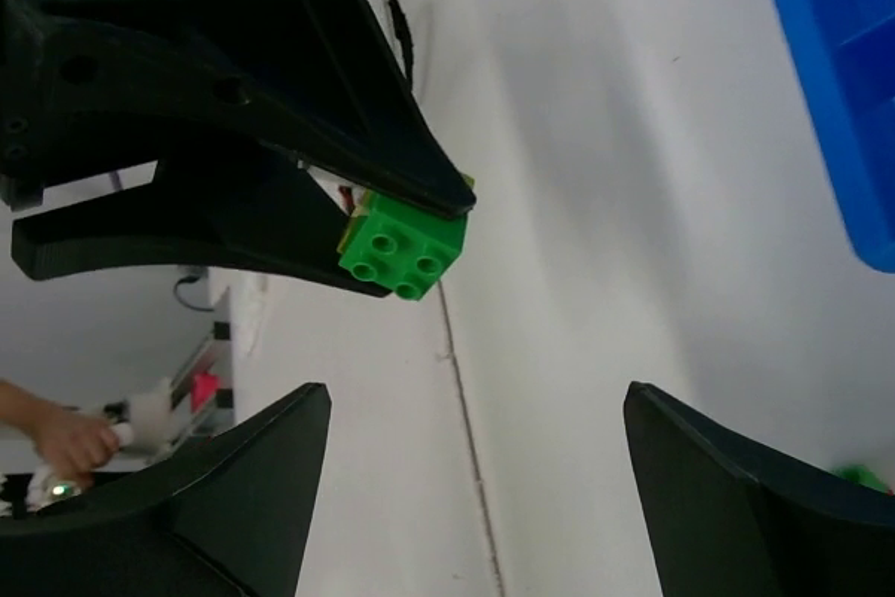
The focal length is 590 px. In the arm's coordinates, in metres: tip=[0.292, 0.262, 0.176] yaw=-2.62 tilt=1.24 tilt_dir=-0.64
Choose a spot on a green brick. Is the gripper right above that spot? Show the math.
Green brick: at (402, 249)
Where the gripper would land: (781, 408)
Error right in the image ≈ -0.042 m
Error up in the image ≈ 0.049 m
Image right, in the arm's axes = (cos(yaw), sin(yaw)) = (cos(-2.62), sin(-2.62)) = (-0.867, -0.498)
Image up, in the arm's axes = (-sin(yaw), cos(yaw)) = (0.498, -0.867)
Move = error right * image right + error up * image up = -0.042 * (-0.867, -0.498) + 0.049 * (0.498, -0.867) = (0.061, -0.022) m
Target = tip + move = (0.292, 0.262) + (0.061, -0.022) = (0.353, 0.240) m
Distance to move = sqrt(0.061^2 + (-0.022)^2) = 0.065 m
Lined up (within 0.02 m)? 0.065 >= 0.02, so no
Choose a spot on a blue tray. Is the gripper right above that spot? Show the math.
Blue tray: at (865, 11)
Where the gripper would land: (781, 408)
Error right in the image ≈ 0.058 m
Error up in the image ≈ 0.172 m
Image right, in the arm's axes = (cos(yaw), sin(yaw)) = (cos(-2.62), sin(-2.62)) = (-0.867, -0.498)
Image up, in the arm's axes = (-sin(yaw), cos(yaw)) = (0.498, -0.867)
Move = error right * image right + error up * image up = 0.058 * (-0.867, -0.498) + 0.172 * (0.498, -0.867) = (0.035, -0.178) m
Target = tip + move = (0.292, 0.262) + (0.035, -0.178) = (0.327, 0.084) m
Distance to move = sqrt(0.035^2 + (-0.178)^2) = 0.181 m
Lined up (within 0.02 m)? 0.181 >= 0.02, so no
